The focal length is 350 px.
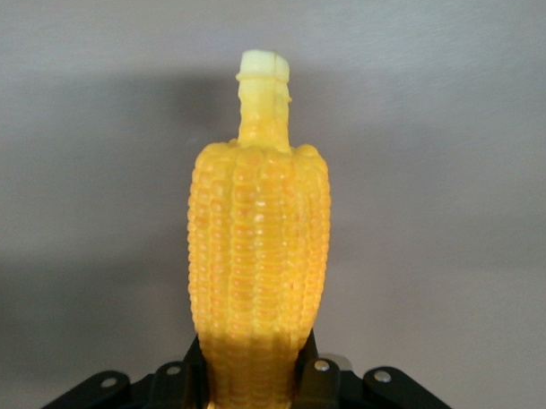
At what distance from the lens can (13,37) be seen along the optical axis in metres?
0.206

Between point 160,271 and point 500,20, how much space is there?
0.858ft

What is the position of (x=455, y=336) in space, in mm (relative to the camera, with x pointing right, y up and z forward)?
(136, -100, 254)

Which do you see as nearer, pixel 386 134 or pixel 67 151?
pixel 386 134

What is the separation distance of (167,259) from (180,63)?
0.437ft

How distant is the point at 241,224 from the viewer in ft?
0.335

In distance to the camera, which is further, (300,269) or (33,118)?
(33,118)

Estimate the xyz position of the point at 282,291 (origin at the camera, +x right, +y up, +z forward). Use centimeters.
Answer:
(0.3, -2.7, 10.8)

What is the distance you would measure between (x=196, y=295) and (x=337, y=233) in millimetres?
134

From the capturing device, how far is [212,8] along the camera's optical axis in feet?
0.628

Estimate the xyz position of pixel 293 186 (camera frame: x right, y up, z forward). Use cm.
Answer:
(0.6, 0.5, 10.5)

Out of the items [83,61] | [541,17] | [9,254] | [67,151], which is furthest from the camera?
[9,254]

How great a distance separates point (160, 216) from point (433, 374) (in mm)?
242

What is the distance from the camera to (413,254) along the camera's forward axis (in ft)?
0.763

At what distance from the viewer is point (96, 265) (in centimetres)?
25.8

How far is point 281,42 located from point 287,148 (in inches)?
4.20

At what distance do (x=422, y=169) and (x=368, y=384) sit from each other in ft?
0.480

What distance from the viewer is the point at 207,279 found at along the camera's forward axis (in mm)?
111

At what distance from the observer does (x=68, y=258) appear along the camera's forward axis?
0.847 feet

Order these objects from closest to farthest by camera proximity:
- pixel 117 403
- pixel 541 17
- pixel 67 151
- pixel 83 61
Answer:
1. pixel 117 403
2. pixel 541 17
3. pixel 83 61
4. pixel 67 151

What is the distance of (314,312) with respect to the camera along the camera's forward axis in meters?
0.122

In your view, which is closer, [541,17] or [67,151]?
[541,17]

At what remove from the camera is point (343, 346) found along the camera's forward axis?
26.5cm
